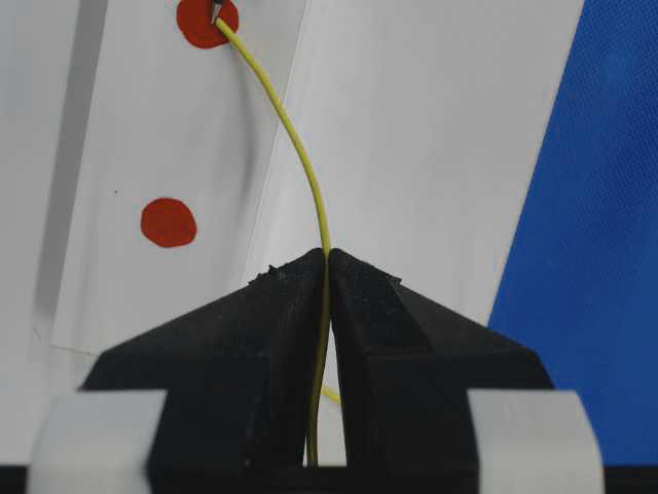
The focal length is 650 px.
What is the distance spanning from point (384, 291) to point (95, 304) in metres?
0.123

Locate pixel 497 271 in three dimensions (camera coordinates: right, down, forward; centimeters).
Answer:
(6.5, 1.0, 23.7)

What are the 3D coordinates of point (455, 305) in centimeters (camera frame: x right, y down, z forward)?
(5.1, 2.3, 23.9)

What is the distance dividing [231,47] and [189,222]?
0.176ft

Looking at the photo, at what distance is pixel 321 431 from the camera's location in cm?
24.8

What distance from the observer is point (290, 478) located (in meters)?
0.071

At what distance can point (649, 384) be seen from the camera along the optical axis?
0.252 meters

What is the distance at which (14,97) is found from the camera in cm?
21.3

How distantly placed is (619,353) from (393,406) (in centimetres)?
21.1

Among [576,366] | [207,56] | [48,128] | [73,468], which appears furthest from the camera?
[576,366]

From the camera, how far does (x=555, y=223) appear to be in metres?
0.236

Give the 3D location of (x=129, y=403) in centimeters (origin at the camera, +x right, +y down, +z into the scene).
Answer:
(-2.0, 1.7, 6.8)

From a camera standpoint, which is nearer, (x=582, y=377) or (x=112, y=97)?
(x=112, y=97)

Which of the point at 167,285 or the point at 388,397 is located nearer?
the point at 388,397

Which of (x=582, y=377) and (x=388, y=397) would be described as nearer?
(x=388, y=397)

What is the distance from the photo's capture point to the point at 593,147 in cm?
23.1

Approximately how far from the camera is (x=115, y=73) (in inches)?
7.43

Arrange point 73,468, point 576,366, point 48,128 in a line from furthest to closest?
point 576,366 > point 48,128 > point 73,468

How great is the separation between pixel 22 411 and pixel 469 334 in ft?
0.664

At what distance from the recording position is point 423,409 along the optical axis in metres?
0.068

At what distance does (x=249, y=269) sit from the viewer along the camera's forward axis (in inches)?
8.44

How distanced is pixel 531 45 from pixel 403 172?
0.060m

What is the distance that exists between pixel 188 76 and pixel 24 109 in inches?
2.53
